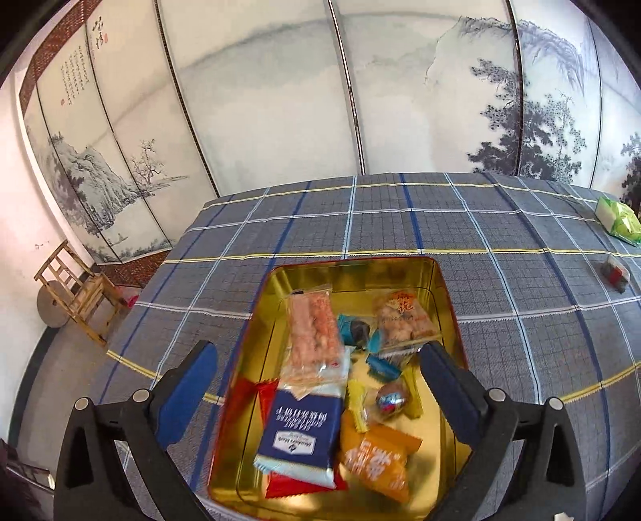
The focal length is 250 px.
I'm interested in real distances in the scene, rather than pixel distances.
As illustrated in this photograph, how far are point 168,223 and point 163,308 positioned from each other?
2.845ft

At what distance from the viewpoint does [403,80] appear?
0.456 metres

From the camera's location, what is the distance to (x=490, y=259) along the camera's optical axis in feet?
0.893

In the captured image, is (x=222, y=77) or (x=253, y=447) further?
(x=222, y=77)

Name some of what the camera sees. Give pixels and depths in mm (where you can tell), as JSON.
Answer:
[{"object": "wooden chair", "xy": [75, 288]}, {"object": "blue-and-white pack", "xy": [300, 433], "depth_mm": 151}, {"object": "gold tin", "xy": [353, 276], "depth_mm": 263}, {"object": "orange pack", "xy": [376, 461], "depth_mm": 123}, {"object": "pink pack", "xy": [315, 336], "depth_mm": 199}]

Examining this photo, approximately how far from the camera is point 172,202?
88.6 cm

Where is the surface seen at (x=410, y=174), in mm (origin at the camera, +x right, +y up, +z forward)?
(204, 217, 492)

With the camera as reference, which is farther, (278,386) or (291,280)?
(291,280)

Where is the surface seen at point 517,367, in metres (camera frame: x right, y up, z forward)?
(0.191, -0.092, 0.168)

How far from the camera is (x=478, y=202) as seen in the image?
37.3 centimetres

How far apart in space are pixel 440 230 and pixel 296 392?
0.299 m

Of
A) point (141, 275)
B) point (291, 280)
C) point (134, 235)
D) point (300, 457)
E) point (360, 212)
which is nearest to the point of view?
point (300, 457)

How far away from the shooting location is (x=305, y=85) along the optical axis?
1.673 ft

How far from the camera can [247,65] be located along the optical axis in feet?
1.543

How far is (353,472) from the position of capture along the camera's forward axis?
12.2cm

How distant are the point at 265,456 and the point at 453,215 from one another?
16.03 inches

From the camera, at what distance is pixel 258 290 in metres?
0.317

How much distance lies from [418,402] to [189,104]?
87.9 centimetres
